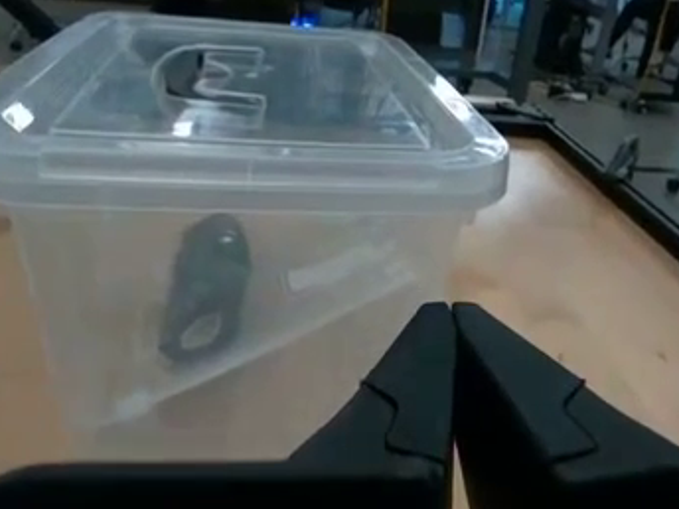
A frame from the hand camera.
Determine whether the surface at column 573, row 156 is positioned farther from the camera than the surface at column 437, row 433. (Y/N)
Y.

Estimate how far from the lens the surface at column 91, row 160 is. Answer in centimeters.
19.0 centimeters.

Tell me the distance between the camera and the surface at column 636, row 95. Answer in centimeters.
430.8 centimeters.

